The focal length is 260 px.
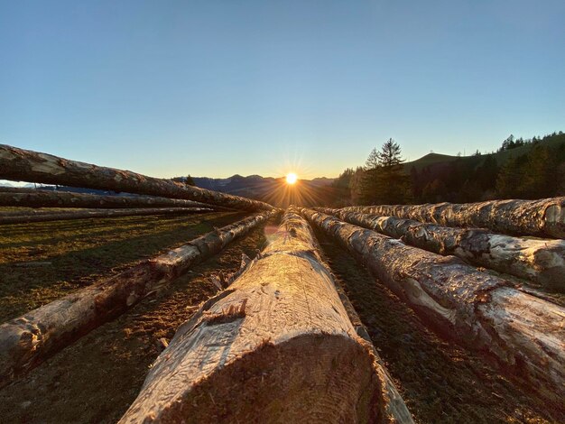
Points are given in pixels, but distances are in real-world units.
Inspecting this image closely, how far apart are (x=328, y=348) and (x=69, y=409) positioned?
1.63 m

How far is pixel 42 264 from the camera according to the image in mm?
3557

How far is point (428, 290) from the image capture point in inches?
96.7

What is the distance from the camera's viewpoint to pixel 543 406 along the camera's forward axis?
163 cm

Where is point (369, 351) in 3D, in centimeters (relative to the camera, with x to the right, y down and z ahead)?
(39, 62, 117)

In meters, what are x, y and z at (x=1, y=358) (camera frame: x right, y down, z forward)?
(-1.62, 0.85, 1.51)

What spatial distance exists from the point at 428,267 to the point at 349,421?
1.97 metres

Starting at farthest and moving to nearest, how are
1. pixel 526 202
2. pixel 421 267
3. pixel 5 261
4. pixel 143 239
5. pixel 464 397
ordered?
1. pixel 143 239
2. pixel 526 202
3. pixel 5 261
4. pixel 421 267
5. pixel 464 397

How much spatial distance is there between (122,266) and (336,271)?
3330mm

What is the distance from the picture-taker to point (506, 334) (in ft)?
5.67

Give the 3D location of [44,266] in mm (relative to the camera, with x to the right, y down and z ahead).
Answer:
(-3209, 737, 3525)

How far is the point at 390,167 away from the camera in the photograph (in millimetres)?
28094

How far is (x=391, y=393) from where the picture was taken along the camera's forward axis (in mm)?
1312

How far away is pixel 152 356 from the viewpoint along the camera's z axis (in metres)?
2.06

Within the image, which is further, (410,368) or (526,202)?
(526,202)

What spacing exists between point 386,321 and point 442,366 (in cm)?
71

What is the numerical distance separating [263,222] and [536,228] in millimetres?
9460

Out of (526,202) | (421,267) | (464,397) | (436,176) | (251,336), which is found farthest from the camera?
(436,176)

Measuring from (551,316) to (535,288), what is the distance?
2.02 metres

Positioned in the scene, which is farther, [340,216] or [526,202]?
[340,216]

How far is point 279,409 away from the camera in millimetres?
1015

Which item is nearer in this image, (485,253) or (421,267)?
(421,267)

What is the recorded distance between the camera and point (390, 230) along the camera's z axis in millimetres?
6121
